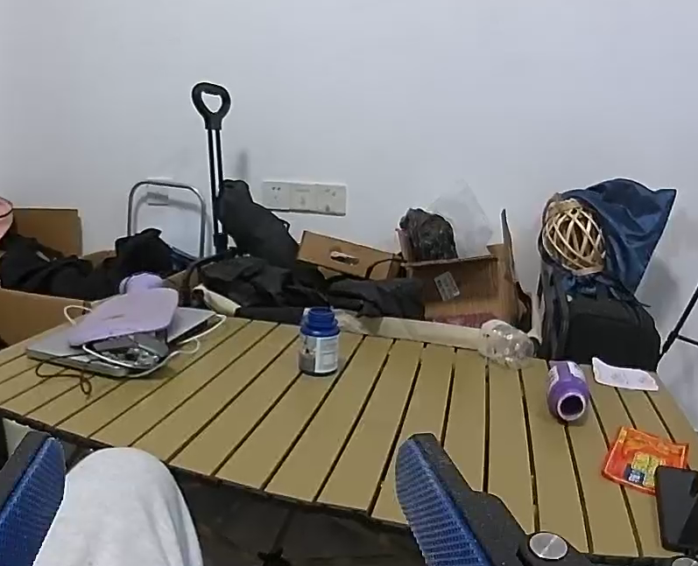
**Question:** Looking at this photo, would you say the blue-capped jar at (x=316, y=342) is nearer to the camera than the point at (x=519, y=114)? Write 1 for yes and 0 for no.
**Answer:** 1

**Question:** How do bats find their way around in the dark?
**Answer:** Most bats make high-pitched calls and listen for the echoes bouncing back.

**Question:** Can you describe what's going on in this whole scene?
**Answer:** A slatted table holds a few scattered things, including a laptop with items piled on it, some bottles and a bright packet. Behind it, cardboard boxes, dark fabric, bags and a folding trolley handle are heaped against a plain white wall. Someone's leg in light grey clothing and two blue-and-black gripper fingers show at the bottom.

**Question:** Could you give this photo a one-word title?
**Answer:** Clutter

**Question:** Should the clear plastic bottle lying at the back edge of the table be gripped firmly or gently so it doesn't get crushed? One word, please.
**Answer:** Gently

